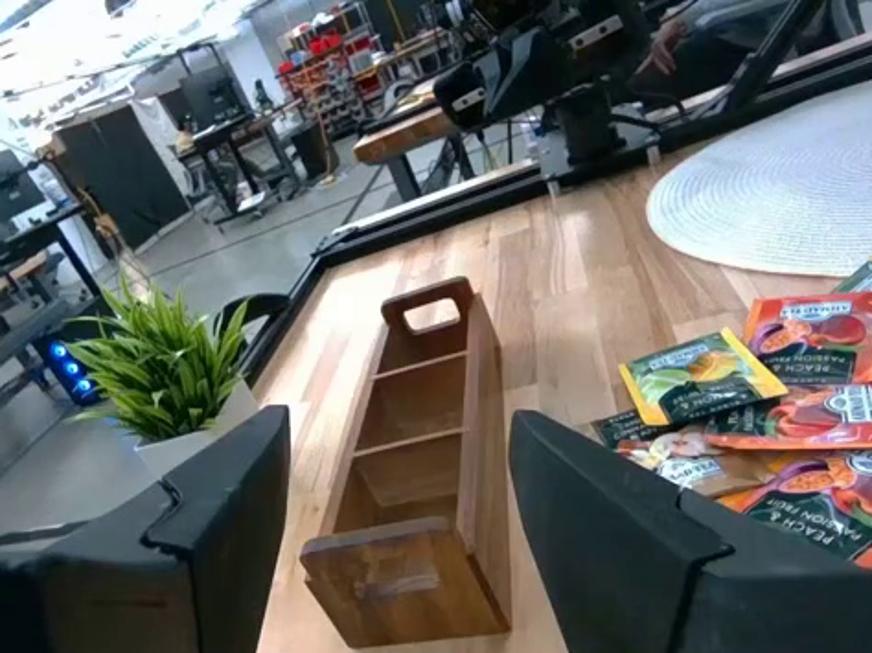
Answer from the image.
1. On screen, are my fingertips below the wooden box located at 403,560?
No.
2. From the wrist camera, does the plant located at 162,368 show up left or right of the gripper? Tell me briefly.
Left!
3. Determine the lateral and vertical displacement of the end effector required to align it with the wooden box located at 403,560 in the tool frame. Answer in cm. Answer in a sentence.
It's 0.9cm to the right and 11.8cm down in the gripper's frame.
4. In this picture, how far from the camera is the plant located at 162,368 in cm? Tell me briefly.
Around 38.7cm.
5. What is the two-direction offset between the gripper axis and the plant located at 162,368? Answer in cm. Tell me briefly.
Go 13.8cm to the left and 9.6cm down.
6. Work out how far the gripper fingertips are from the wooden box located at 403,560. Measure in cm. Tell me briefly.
Estimated at 15.9cm.
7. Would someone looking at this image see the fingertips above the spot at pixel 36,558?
Yes.
